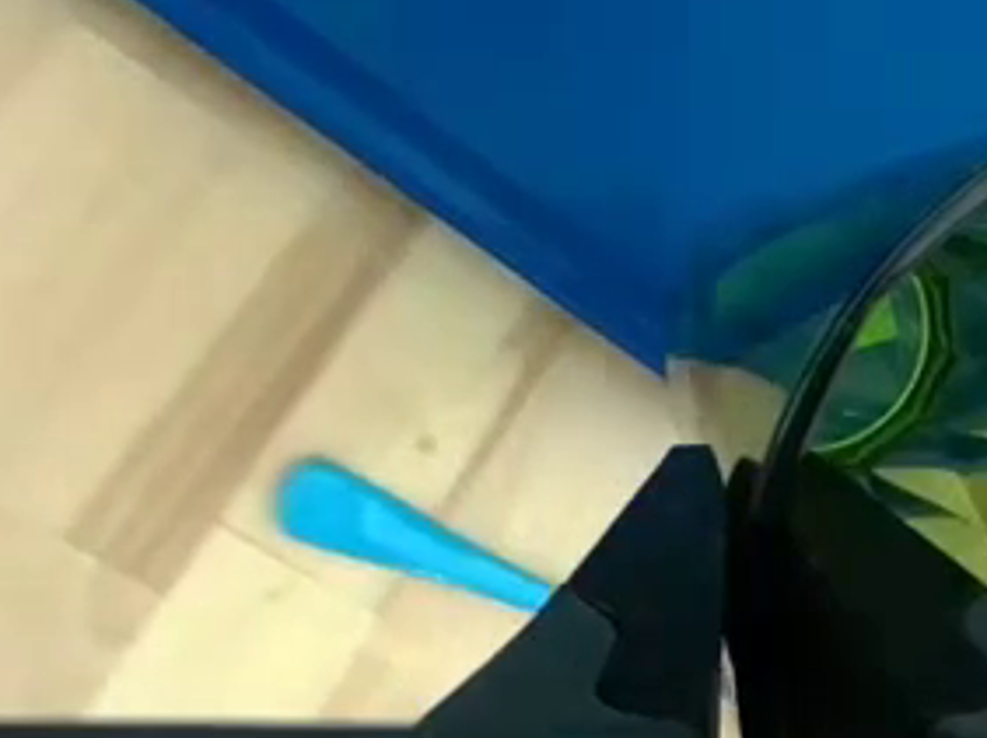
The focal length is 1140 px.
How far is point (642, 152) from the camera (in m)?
0.30
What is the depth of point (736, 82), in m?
0.31
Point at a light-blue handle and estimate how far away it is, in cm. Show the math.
Pixel: (344, 515)
Edges: (283, 490), (522, 570)
Span in pixels = sqrt((522 - 283)^2 + (570 - 490)^2) = 252 px
Actual span ≈ 6.3 cm
Distance from the camera = focal length * actual span / span in pixels = 1140 * 6.3 / 252 = 28.5 cm
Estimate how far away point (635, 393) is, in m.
0.30
